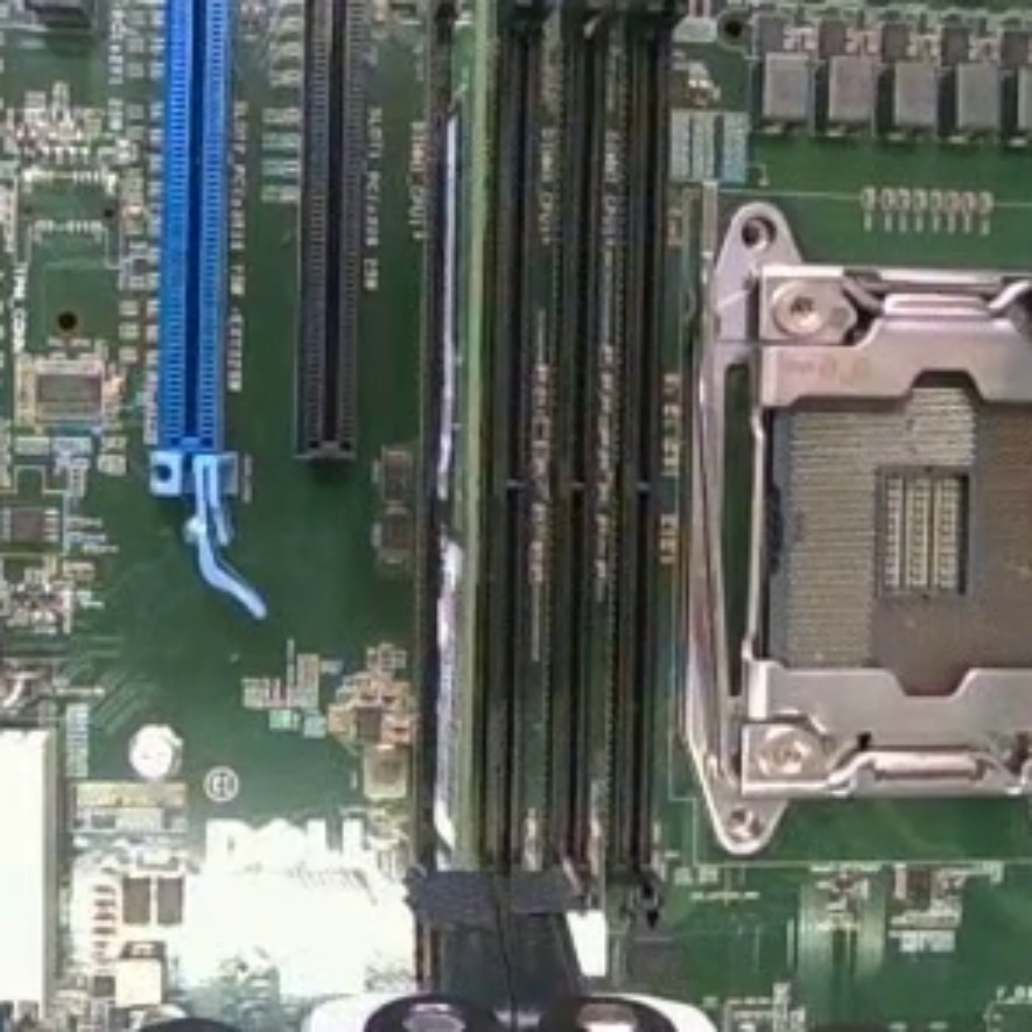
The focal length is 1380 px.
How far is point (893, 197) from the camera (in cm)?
22.0
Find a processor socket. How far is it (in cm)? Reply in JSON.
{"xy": [921, 575], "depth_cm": 22.0}
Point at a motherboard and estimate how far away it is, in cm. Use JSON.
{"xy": [302, 271], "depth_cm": 21.1}
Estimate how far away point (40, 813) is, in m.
0.205
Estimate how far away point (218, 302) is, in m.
0.206
